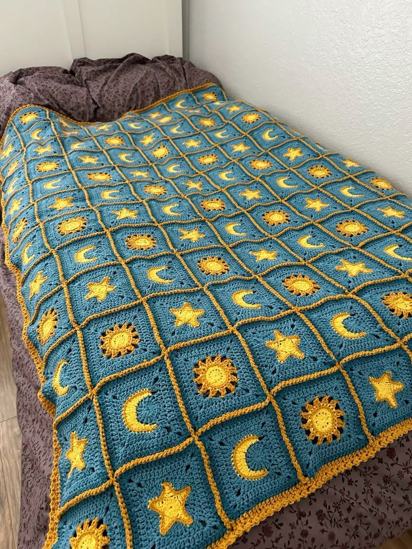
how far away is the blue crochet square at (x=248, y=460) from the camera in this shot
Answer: 96.0cm
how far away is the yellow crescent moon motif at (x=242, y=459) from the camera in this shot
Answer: 95.9cm
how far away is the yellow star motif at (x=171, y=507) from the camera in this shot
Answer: 91.1cm
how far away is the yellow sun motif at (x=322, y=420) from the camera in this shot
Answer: 100.2cm
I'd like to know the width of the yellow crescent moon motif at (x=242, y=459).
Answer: 5.6cm
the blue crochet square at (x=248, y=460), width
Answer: 13.3cm
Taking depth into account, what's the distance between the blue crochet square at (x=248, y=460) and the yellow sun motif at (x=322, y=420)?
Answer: 14.6cm
